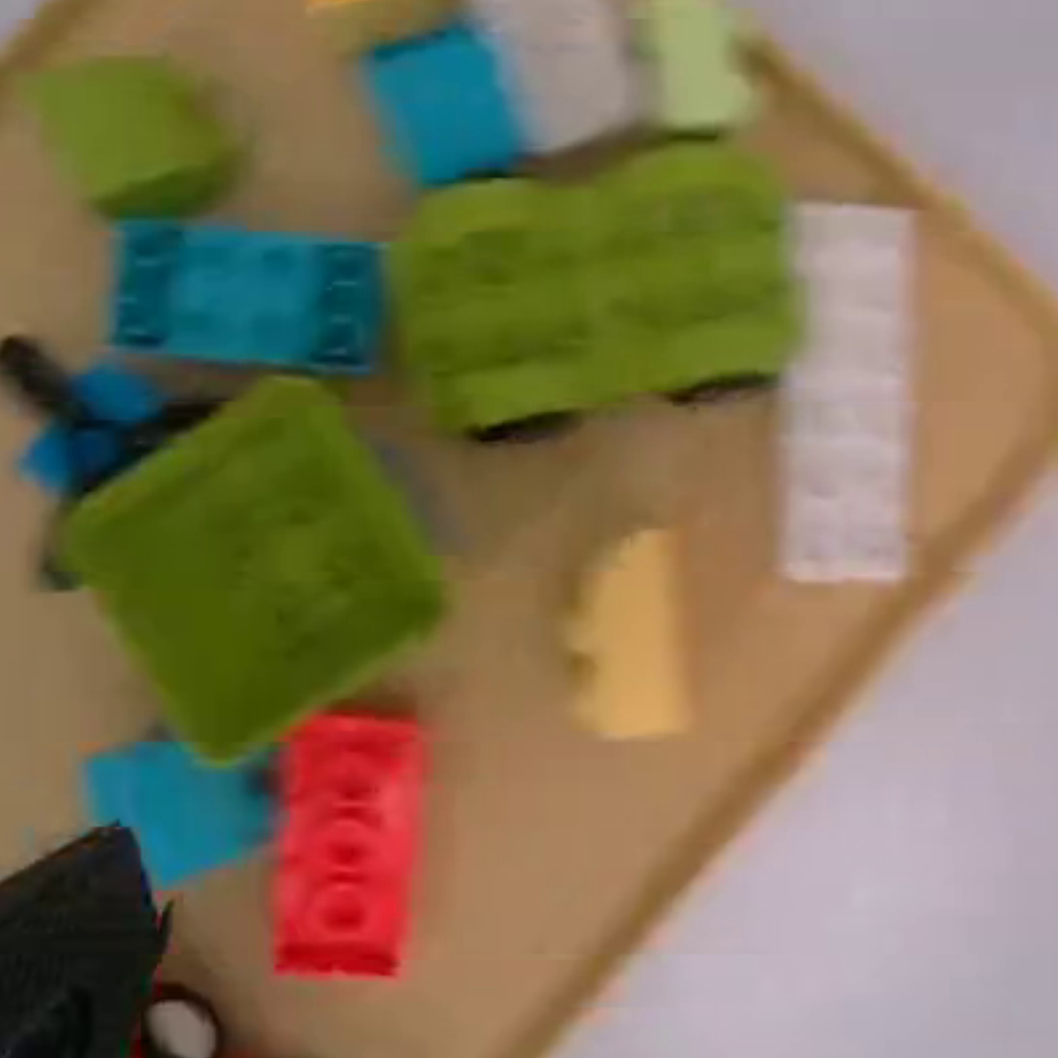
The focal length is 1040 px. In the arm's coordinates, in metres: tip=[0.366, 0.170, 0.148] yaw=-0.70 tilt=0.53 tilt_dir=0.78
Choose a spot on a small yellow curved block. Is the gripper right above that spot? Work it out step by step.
Small yellow curved block: at (634, 639)
Going straight down, the gripper lands at: (621, 687)
Error right in the image ≈ 0.002 m
Error up in the image ≈ 0.011 m
Image right, in the arm's axes = (cos(yaw), sin(yaw)) = (cos(-0.70), sin(-0.70)) = (0.765, -0.644)
Image up, in the arm's axes = (-sin(yaw), cos(yaw)) = (0.644, 0.765)
Move = error right × image right + error up × image up = 0.002 × (0.765, -0.644) + 0.011 × (0.644, 0.765) = (0.009, 0.007) m
Target = tip + move = (0.366, 0.170) + (0.009, 0.007) = (0.375, 0.177) m
Distance to move = √(0.009² + 0.007²) = 0.011 m
Lined up (within 0.02 m)? 0.011 < 0.02, so yes
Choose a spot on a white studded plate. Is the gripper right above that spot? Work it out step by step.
White studded plate: at (846, 397)
Going straight down, the gripper lands at: (621, 687)
Error right in the image ≈ 0.058 m
Error up in the image ≈ 0.071 m
Image right, in the arm's axes = (cos(yaw), sin(yaw)) = (cos(-0.70), sin(-0.70)) = (0.765, -0.644)
Image up, in the arm's axes = (-sin(yaw), cos(yaw)) = (0.644, 0.765)
Move = error right × image right + error up × image up = 0.058 × (0.765, -0.644) + 0.071 × (0.644, 0.765) = (0.090, 0.017) m
Target = tip + move = (0.366, 0.170) + (0.090, 0.017) = (0.456, 0.187) m
Distance to move = √(0.090² + 0.017²) = 0.092 m
Lined up (within 0.02 m)? 0.092 ≥ 0.02, so no
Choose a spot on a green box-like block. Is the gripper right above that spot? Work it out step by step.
Green box-like block: at (259, 567)
Going straight down, the gripper lands at: (621, 687)
Error right in the image ≈ -0.083 m
Error up in the image ≈ 0.028 m
Image right, in the arm's axes = (cos(yaw), sin(yaw)) = (cos(-0.70), sin(-0.70)) = (0.765, -0.644)
Image up, in the arm's axes = (-sin(yaw), cos(yaw)) = (0.644, 0.765)
Move = error right × image right + error up × image up = -0.083 × (0.765, -0.644) + 0.028 × (0.644, 0.765) = (-0.045, 0.075) m
Target = tip + move = (0.366, 0.170) + (-0.045, 0.075) = (0.321, 0.245) m
Distance to move = √((-0.045)² + 0.075²) = 0.087 m
Lined up (within 0.02 m)? 0.087 ≥ 0.02, so no
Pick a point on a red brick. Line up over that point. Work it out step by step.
Red brick: at (346, 841)
Going straight down, the gripper lands at: (621, 687)
Error right in the image ≈ -0.067 m
Error up in the image ≈ -0.040 m
Image right, in the arm's axes = (cos(yaw), sin(yaw)) = (cos(-0.70), sin(-0.70)) = (0.765, -0.644)
Image up, in the arm's axes = (-sin(yaw), cos(yaw)) = (0.644, 0.765)
Move = error right × image right + error up × image up = -0.067 × (0.765, -0.644) + (-0.040) × (0.644, 0.765) = (-0.077, 0.013) m
Target = tip + move = (0.366, 0.170) + (-0.077, 0.013) = (0.289, 0.183) m
Distance to move = √((-0.077)² + 0.013²) = 0.078 m
Lined up already (within 0.02 m)? 0.078 ≥ 0.02, so no
